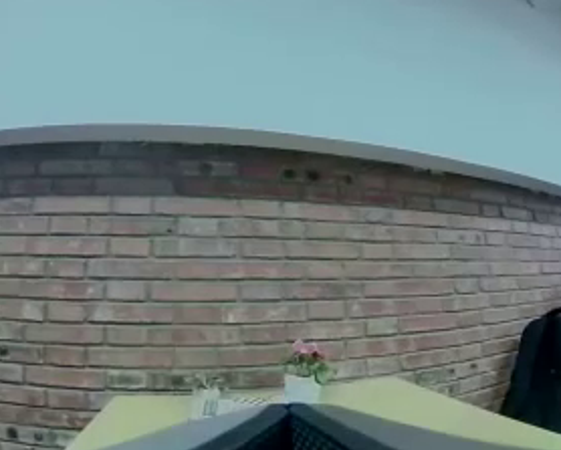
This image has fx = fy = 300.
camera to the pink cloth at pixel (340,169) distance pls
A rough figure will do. I'd need a view that shows the pink cloth, and this one doesn't.
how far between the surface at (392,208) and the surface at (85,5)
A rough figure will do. 117 cm
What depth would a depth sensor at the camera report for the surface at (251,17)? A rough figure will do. 86 cm
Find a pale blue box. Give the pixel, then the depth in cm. I don't see a pale blue box.
